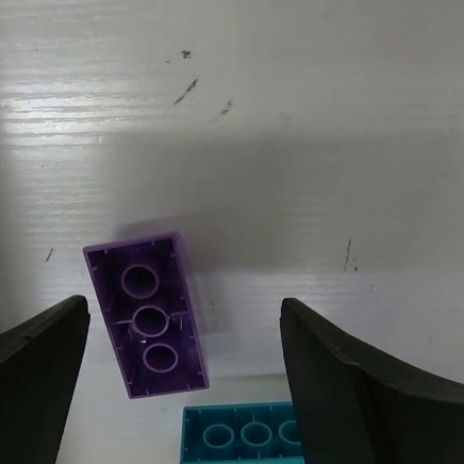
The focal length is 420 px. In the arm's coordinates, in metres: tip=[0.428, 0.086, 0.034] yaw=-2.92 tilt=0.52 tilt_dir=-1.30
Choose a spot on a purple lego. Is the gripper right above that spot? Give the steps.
Purple lego: at (138, 276)
Spot straight below the gripper: (182, 305)
Gap right in the image ≈ -0.015 m
Gap up in the image ≈ 0.012 m
Image right, in the arm's axes = (cos(yaw), sin(yaw)) = (cos(-2.92), sin(-2.92)) = (-0.976, -0.220)
Image up, in the arm's axes = (-sin(yaw), cos(yaw)) = (0.220, -0.976)
Move = gap right · image right + gap up · image up = -0.015 · (-0.976, -0.220) + 0.012 · (0.220, -0.976) = (0.017, -0.008) m
New position = tip + move = (0.428, 0.086) + (0.017, -0.008) = (0.445, 0.078) m
Length of the move = √(0.017² + (-0.008)²) = 0.019 m
Lined up (within 0.02 m)? 0.019 < 0.02, so yes
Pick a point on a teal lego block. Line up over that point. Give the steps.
Teal lego block: at (239, 449)
Spot straight below the gripper: (182, 305)
Gap right in the image ≈ 0.023 m
Gap up in the image ≈ -0.064 m
Image right, in the arm's axes = (cos(yaw), sin(yaw)) = (cos(-2.92), sin(-2.92)) = (-0.976, -0.220)
Image up, in the arm's axes = (-sin(yaw), cos(yaw)) = (0.220, -0.976)
Move = gap right · image right + gap up · image up = 0.023 · (-0.976, -0.220) + (-0.064) · (0.220, -0.976) = (-0.037, 0.057) m
New position = tip + move = (0.428, 0.086) + (-0.037, 0.057) = (0.391, 0.143) m
Length of the move = √((-0.037)² + 0.057²) = 0.068 m
Lined up before moving (within 0.02 m)? 0.068 ≥ 0.02, so no
